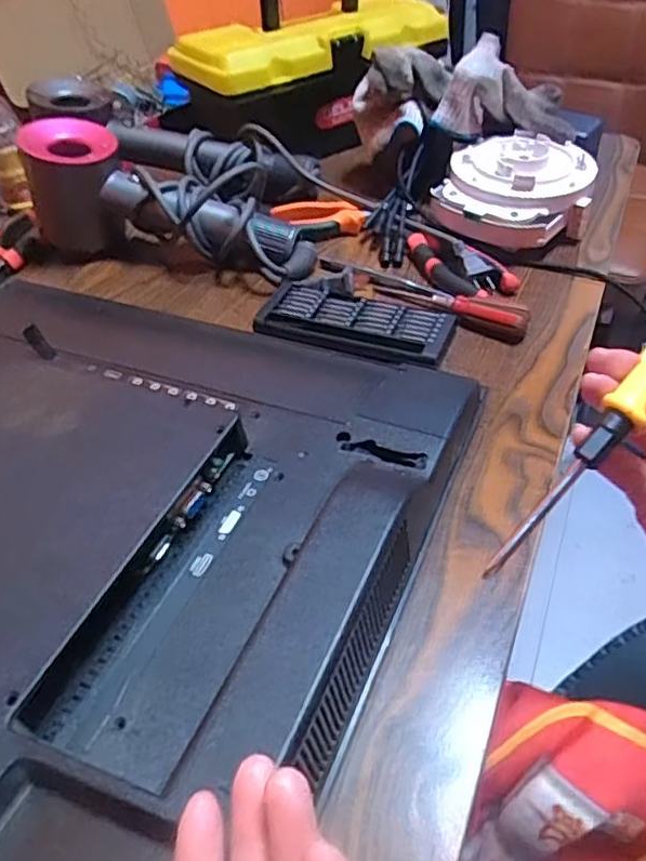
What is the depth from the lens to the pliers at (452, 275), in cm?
58.2
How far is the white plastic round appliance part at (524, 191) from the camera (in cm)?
63.1
